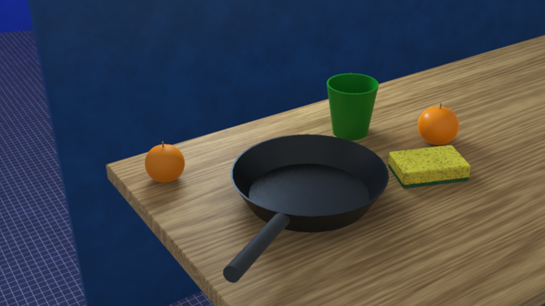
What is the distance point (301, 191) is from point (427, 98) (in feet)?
1.422

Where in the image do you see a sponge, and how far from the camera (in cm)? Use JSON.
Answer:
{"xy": [428, 166], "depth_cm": 107.5}

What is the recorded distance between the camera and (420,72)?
147.9 centimetres

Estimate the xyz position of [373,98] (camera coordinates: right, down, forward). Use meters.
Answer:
(0.175, -0.094, 1.180)

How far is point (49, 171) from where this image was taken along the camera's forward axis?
2.334 m

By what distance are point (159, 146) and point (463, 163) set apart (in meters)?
0.483

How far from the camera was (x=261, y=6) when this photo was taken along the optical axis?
1.527 m

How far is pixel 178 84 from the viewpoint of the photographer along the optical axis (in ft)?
4.895

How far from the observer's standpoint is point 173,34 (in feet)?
4.704

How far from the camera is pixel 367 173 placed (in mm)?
1081

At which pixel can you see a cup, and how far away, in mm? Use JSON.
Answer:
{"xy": [351, 106], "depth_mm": 1170}

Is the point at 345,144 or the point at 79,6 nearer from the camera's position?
the point at 345,144

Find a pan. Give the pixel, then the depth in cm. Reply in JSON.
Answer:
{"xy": [303, 188], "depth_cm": 107.0}

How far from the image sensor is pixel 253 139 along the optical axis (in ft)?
4.004

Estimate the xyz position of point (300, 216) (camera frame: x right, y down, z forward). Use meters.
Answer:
(0.039, 0.087, 0.934)

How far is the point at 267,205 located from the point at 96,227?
0.640 m

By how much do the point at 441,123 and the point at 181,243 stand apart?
1.614 ft

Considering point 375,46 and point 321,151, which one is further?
point 375,46

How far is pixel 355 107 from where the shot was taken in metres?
1.171

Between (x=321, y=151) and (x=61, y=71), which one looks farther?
(x=61, y=71)
